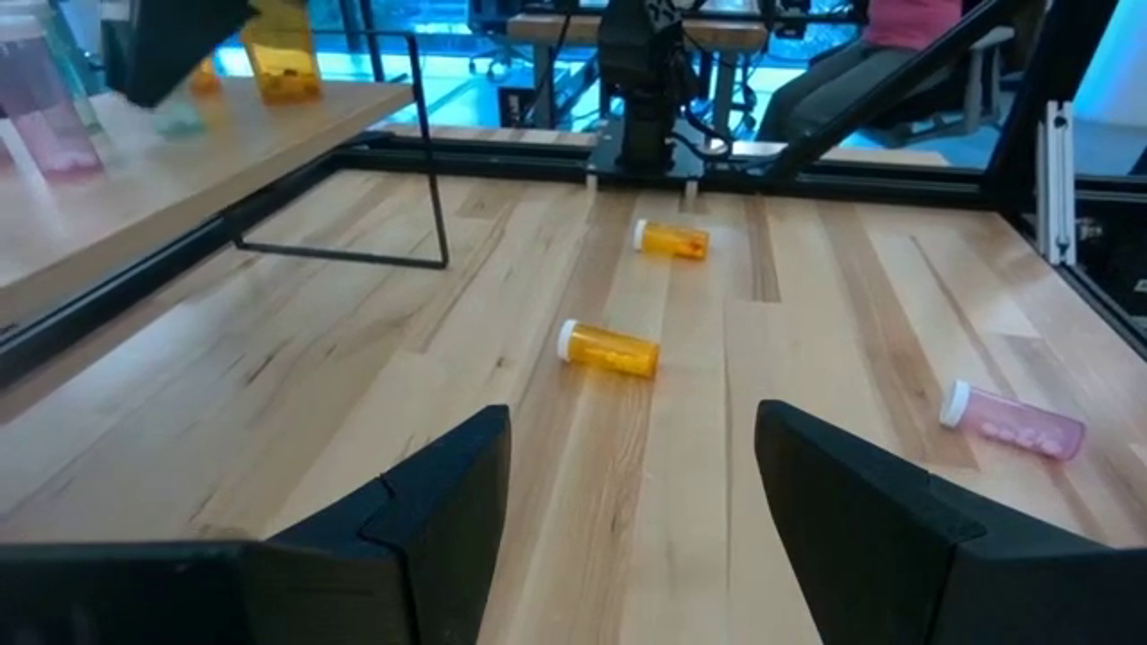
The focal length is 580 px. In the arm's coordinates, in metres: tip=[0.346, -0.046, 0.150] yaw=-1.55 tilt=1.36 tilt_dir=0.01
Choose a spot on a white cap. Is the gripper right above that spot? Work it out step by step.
White cap: at (954, 409)
Going straight down, the gripper lands: below the picture
Error right in the picture ≈ 0.206 m
Error up in the picture ≈ 0.170 m
Picture right, in the arm's axes = (cos(yaw), sin(yaw)) = (cos(-1.55), sin(-1.55)) = (0.021, -1.000)
Picture up, in the arm's axes = (-sin(yaw), cos(yaw)) = (1.000, 0.021)
Move = error right · picture right + error up · picture up = 0.206 · (0.021, -1.000) + 0.170 · (1.000, 0.021) = (0.174, -0.202) m
New position = tip + move = (0.346, -0.046) + (0.174, -0.202) = (0.520, -0.248) m
Distance to move = √(0.174² + (-0.202)²) = 0.267 m
Lined up (within 0.02 m)? 0.267 ≥ 0.02, so no
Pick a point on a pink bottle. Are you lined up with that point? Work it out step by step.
Pink bottle: at (1006, 420)
Going straight down, the gripper lands: below the picture
Error right in the picture ≈ 0.228 m
Error up in the picture ≈ 0.159 m
Picture right, in the arm's axes = (cos(yaw), sin(yaw)) = (cos(-1.55), sin(-1.55)) = (0.021, -1.000)
Picture up, in the arm's axes = (-sin(yaw), cos(yaw)) = (1.000, 0.021)
Move = error right · picture right + error up · picture up = 0.228 · (0.021, -1.000) + 0.159 · (1.000, 0.021) = (0.164, -0.225) m
New position = tip + move = (0.346, -0.046) + (0.164, -0.225) = (0.510, -0.271) m
Distance to move = √(0.164² + (-0.225)²) = 0.278 m
Lined up (within 0.02 m)? 0.278 ≥ 0.02, so no
